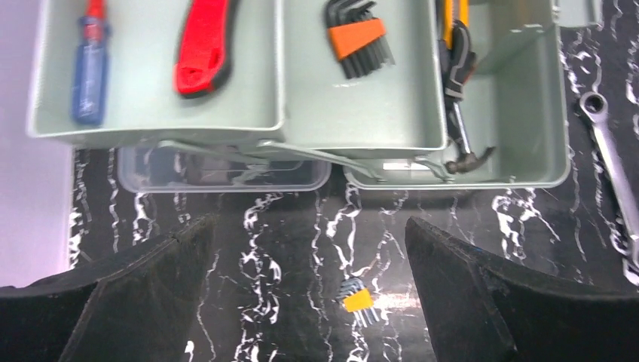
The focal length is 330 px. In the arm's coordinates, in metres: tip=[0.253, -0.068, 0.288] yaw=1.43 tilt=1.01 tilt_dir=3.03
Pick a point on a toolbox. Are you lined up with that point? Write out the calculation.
Toolbox: at (313, 127)
Where the gripper would land if it went straight down: (320, 227)
Error right in the image ≈ -0.003 m
Error up in the image ≈ 0.092 m
Image right, in the arm's axes = (cos(yaw), sin(yaw)) = (cos(1.43), sin(1.43)) = (0.140, 0.990)
Image up, in the arm's axes = (-sin(yaw), cos(yaw)) = (-0.990, 0.140)
Move = error right × image right + error up × image up = -0.003 × (0.140, 0.990) + 0.092 × (-0.990, 0.140) = (-0.091, 0.010) m
Target = tip + move = (0.253, -0.068) + (-0.091, 0.010) = (0.162, -0.058) m
Distance to move = √((-0.091)² + 0.010²) = 0.092 m
Lined up (within 0.02 m)? 0.092 ≥ 0.02, so no
